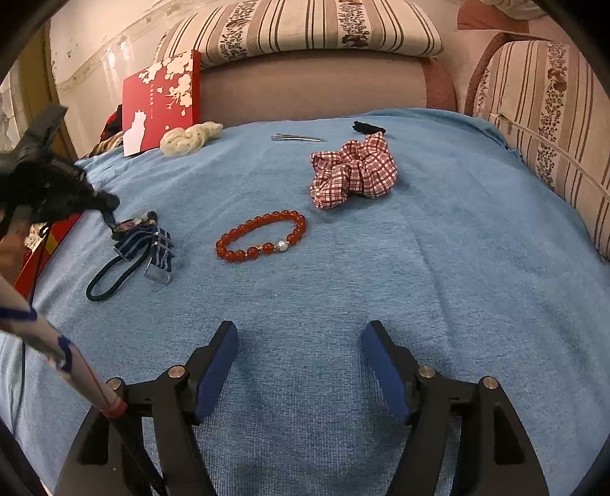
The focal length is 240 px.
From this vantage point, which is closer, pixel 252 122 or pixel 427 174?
pixel 427 174

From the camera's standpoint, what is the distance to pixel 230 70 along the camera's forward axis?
398mm

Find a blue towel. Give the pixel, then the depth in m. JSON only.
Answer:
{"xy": [343, 267], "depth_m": 0.145}

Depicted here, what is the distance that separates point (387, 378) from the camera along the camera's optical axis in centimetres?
7.7

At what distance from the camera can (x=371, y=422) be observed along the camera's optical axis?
81 millimetres

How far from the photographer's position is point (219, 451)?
7.5 cm

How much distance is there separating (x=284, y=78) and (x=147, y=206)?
0.42m

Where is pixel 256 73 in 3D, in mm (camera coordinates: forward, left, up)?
(403, 103, 436)

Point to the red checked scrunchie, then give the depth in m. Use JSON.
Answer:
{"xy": [353, 170], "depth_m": 0.171}

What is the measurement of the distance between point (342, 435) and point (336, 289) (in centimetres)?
8.1

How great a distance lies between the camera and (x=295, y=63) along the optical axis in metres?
0.38

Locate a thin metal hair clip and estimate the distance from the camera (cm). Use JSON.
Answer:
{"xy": [297, 138], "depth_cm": 30.9}

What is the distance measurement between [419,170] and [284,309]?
0.669 feet

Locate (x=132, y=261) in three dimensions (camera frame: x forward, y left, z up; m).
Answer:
(0.169, 0.149, 0.002)

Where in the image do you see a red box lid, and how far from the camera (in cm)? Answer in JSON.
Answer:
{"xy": [162, 99], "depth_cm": 36.5}

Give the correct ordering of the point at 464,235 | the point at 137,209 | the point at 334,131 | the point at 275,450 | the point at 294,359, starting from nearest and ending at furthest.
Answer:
the point at 275,450 < the point at 294,359 < the point at 464,235 < the point at 137,209 < the point at 334,131

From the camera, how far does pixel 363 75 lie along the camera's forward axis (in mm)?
384

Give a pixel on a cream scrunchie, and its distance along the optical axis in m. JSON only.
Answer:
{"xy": [191, 138], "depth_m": 0.340}

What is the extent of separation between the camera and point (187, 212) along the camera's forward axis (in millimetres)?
209

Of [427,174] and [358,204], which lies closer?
[358,204]

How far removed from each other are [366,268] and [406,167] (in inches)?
5.64

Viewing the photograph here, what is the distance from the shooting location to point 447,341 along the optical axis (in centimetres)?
9.9

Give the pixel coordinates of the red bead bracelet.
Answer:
(261,235)
